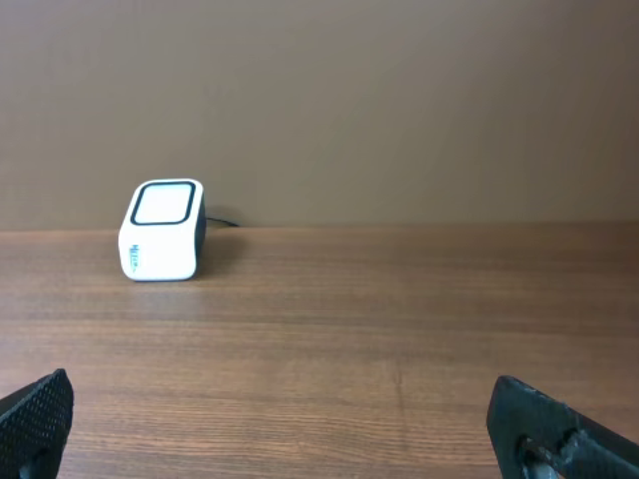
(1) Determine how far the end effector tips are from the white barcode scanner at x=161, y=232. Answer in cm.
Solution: ~42.3cm
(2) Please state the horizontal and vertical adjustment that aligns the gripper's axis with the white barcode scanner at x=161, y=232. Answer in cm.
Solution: left: 13.9cm / down: 12.7cm
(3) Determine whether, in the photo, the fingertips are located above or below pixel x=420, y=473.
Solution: above
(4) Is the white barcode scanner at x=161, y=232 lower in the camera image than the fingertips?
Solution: no
